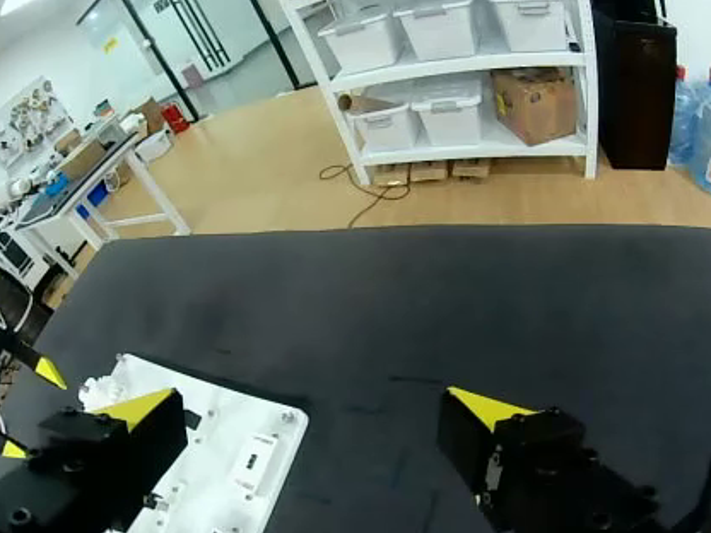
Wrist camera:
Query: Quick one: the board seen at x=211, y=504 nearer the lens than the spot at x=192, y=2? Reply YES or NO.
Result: YES
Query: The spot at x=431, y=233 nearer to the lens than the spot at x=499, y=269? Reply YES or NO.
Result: NO
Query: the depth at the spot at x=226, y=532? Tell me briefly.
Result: About 0.22 m.
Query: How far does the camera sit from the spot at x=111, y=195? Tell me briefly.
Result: The camera is 2.99 m from the spot at x=111, y=195.
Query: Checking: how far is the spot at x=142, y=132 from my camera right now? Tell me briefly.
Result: Somewhere near 2.91 m.
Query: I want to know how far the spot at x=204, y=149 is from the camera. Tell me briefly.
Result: 2.90 m.
